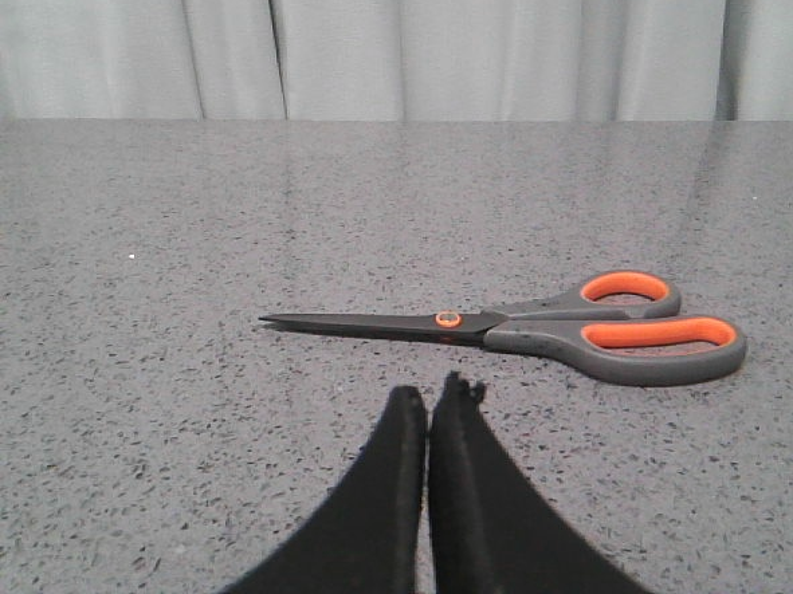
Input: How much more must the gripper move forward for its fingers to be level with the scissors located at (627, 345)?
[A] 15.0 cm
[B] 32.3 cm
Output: A
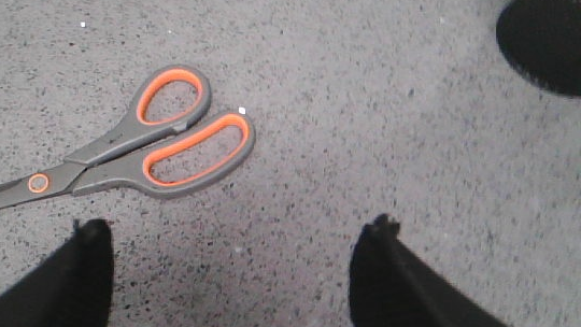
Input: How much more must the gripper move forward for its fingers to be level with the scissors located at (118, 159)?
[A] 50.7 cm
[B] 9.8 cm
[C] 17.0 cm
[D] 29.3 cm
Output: C
